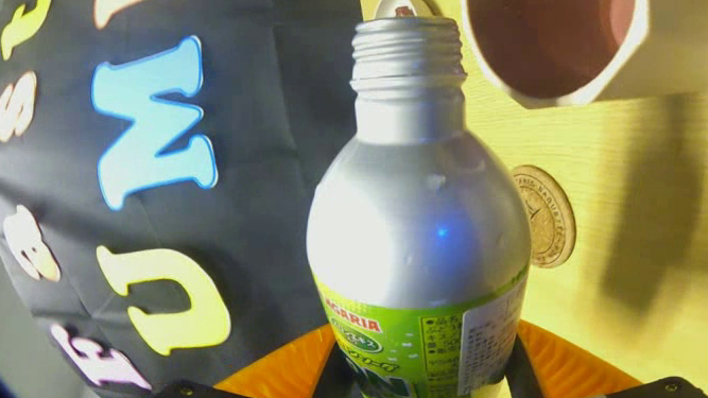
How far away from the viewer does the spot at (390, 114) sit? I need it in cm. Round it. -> 8 cm
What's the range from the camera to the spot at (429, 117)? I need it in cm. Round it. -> 8 cm
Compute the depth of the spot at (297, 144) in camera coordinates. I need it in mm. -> 652 mm
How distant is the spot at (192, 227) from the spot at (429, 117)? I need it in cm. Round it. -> 67 cm
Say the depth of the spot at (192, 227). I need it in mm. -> 643 mm
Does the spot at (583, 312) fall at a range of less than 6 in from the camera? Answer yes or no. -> no
